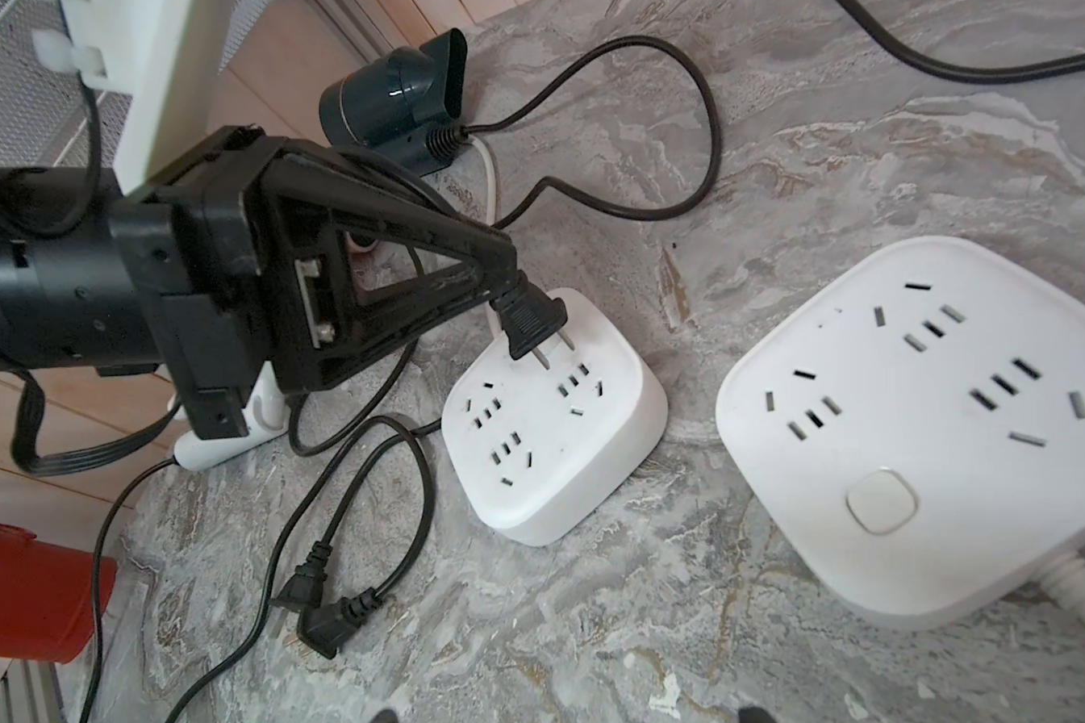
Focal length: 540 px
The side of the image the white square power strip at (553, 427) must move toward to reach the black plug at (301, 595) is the left.
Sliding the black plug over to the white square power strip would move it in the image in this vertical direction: up.
